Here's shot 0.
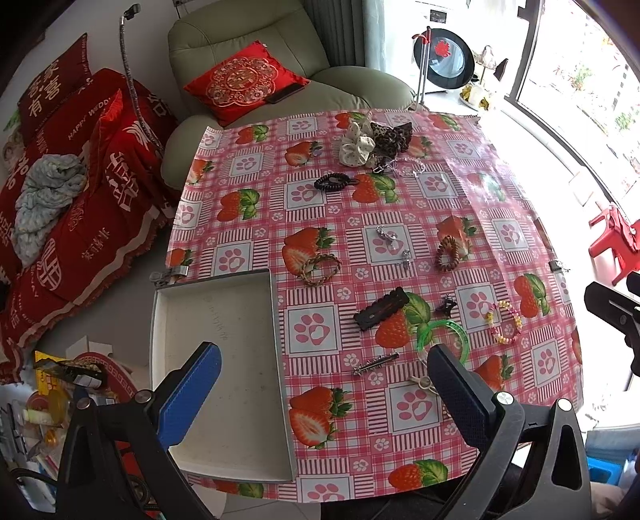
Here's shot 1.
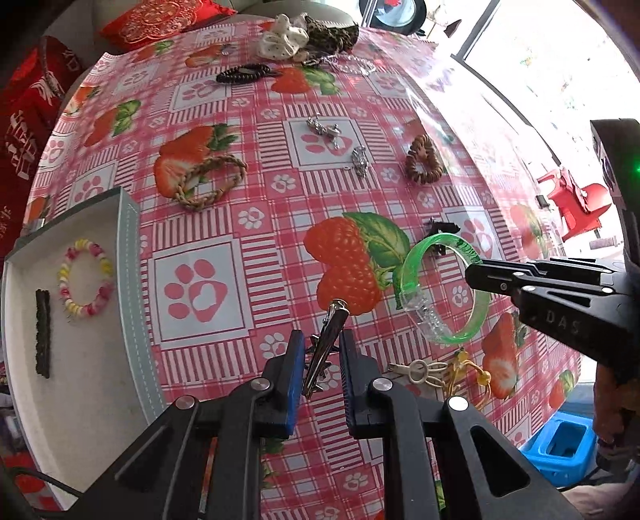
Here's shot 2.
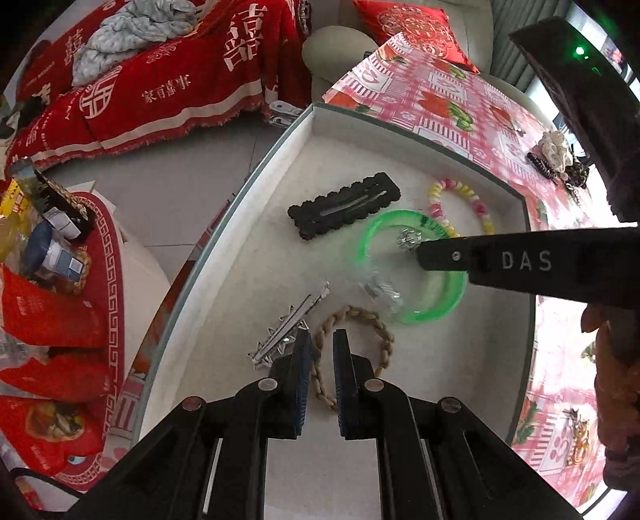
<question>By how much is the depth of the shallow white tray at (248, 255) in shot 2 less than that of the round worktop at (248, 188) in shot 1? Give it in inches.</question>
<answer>1.3 inches</answer>
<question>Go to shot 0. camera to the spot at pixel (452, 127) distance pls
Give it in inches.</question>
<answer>20.0 inches</answer>
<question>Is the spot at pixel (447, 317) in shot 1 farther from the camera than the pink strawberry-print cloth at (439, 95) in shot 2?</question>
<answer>no</answer>
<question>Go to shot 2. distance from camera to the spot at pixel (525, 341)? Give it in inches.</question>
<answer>4.9 inches</answer>
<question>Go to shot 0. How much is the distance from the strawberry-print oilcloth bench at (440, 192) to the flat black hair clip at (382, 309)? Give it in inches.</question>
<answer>10.3 inches</answer>
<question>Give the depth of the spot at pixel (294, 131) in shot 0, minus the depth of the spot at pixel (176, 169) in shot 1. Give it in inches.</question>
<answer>13.9 inches</answer>
